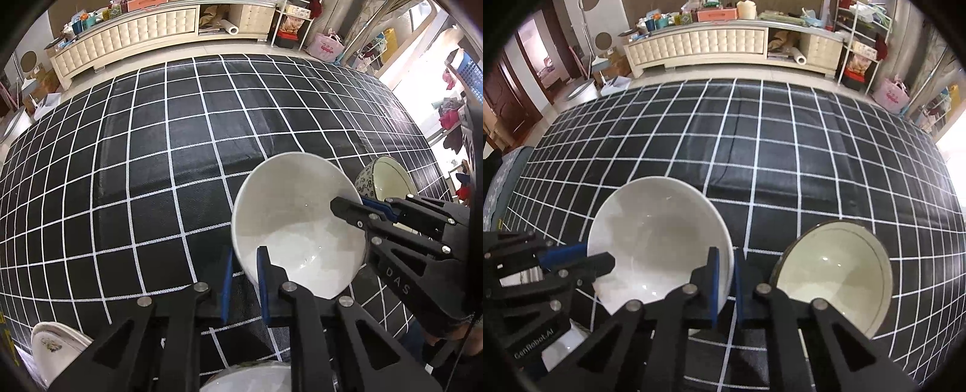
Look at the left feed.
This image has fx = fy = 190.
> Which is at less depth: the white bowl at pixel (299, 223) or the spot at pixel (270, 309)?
the spot at pixel (270, 309)
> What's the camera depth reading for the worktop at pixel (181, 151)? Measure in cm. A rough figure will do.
18 cm
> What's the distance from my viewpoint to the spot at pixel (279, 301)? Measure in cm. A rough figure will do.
7 cm
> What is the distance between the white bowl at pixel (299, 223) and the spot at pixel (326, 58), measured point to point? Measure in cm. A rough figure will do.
172 cm
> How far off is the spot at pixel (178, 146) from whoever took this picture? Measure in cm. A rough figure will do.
18 cm
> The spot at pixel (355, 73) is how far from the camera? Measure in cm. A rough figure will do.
35 cm
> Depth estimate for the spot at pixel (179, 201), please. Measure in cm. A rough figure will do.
16 cm
